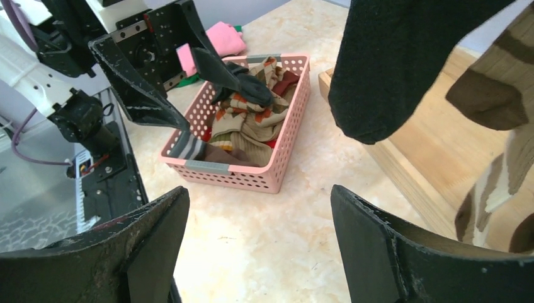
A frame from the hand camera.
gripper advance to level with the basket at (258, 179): 163 millimetres.
